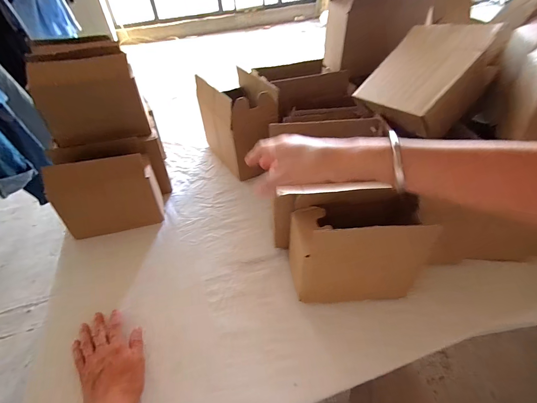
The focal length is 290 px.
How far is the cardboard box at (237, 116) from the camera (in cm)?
79.1
